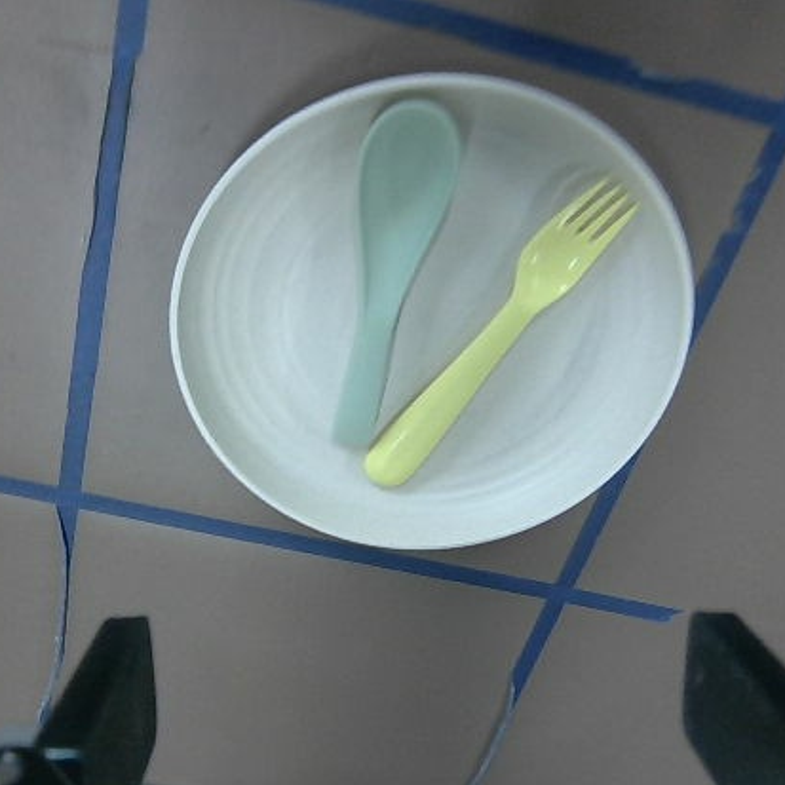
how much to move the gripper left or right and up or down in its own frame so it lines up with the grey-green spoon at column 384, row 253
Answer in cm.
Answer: left 0.4, up 6.3
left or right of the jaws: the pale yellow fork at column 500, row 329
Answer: right
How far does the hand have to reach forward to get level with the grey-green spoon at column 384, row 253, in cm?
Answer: 20.6
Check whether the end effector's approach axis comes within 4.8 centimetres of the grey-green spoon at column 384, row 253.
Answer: no
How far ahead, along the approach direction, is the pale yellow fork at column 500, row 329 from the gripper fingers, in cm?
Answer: 20.9
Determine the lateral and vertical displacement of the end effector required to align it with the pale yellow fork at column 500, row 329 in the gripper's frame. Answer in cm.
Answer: right 4.3, up 3.3
